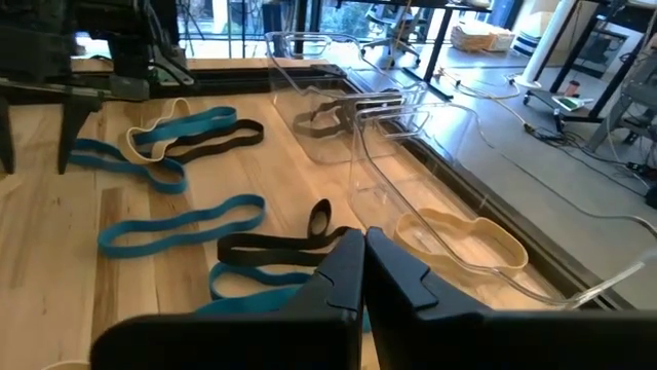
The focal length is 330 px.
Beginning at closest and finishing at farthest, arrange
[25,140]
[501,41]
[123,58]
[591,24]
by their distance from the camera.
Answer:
[25,140] < [123,58] < [591,24] < [501,41]

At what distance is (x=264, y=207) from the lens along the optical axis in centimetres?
35.8

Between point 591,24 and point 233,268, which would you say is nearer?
point 233,268

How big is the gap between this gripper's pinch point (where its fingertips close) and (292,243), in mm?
226

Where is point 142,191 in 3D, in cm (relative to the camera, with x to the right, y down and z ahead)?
(-21.1, 0.7, 36.4)

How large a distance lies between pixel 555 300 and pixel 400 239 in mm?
158

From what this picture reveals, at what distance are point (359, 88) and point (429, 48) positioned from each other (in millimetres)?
3597

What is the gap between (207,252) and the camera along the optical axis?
31.4 centimetres

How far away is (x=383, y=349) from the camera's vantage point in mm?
79

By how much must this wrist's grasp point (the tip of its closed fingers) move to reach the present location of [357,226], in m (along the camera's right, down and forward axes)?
(0.015, 0.027, 0.262)

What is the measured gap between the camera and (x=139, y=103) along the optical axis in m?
0.514

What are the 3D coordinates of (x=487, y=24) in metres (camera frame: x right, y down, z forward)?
(2.208, -2.332, 4.782)

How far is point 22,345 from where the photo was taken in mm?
228

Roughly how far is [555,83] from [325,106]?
3830mm

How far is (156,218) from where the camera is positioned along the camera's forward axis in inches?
13.28

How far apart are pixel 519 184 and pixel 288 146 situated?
208.2cm

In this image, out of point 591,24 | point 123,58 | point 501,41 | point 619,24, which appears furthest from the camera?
point 501,41

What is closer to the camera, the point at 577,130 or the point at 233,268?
the point at 233,268

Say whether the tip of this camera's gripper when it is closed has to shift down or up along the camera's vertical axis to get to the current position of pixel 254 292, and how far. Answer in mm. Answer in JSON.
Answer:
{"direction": "down", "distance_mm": 73}

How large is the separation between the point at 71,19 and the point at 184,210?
0.658ft

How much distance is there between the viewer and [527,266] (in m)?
0.352

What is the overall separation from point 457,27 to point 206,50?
3.279 meters

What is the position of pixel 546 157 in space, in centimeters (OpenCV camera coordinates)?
(159.9, -20.9, 249.2)

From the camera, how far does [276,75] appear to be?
0.519 metres

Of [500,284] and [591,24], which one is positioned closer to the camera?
[500,284]

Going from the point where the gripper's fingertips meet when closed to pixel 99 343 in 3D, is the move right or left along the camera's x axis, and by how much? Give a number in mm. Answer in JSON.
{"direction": "left", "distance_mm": 35}

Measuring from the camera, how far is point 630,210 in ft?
6.822
